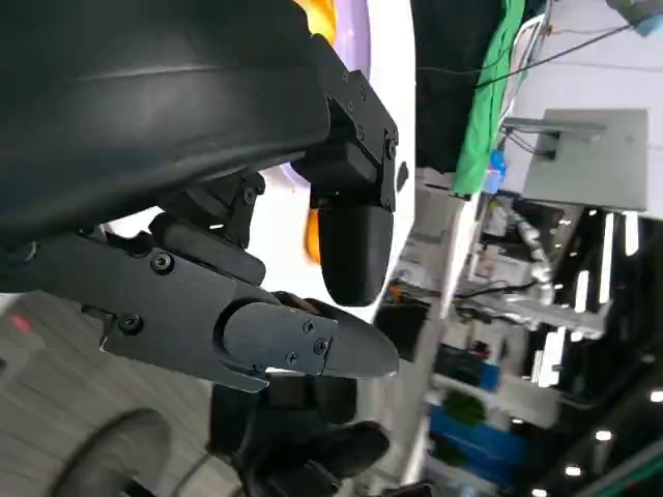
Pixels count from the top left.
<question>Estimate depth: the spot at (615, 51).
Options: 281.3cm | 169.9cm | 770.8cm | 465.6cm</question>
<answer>169.9cm</answer>
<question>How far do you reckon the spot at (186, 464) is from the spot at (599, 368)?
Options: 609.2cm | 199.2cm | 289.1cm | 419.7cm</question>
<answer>419.7cm</answer>
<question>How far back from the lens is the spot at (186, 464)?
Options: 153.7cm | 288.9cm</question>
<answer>153.7cm</answer>
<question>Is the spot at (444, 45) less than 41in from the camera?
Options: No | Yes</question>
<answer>Yes</answer>
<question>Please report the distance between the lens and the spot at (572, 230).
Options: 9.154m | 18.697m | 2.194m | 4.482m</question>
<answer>4.482m</answer>
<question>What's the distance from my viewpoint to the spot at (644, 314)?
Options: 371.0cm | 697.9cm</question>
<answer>371.0cm</answer>
